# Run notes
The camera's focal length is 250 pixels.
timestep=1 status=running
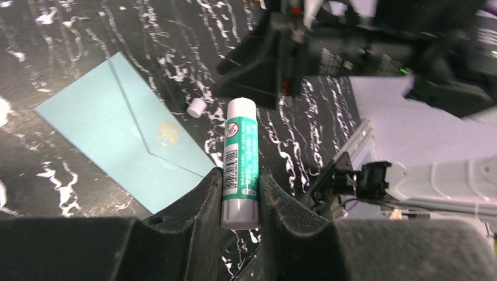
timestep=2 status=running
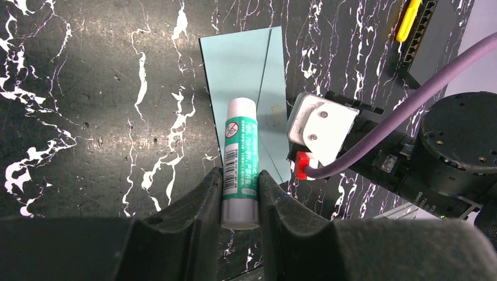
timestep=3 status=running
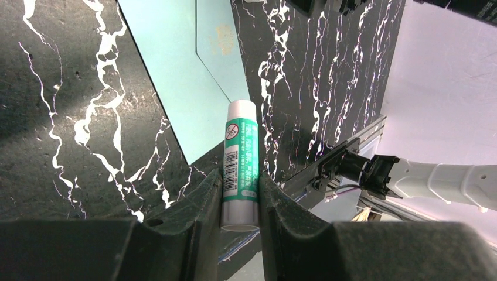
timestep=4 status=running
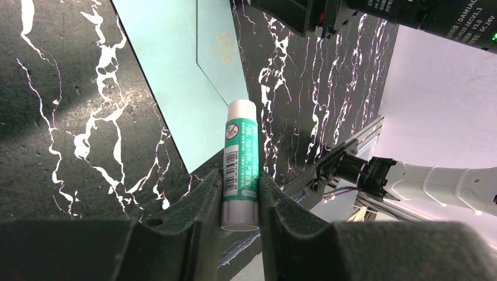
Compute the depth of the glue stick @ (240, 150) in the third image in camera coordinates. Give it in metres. 0.136 m.
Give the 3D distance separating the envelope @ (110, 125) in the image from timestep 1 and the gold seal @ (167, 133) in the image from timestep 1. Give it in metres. 0.070 m.
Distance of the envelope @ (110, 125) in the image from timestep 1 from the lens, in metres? 0.288 m.
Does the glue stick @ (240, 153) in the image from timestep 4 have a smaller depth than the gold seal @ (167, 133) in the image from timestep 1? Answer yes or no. Yes.
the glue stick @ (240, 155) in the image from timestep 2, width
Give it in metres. 0.019 m.
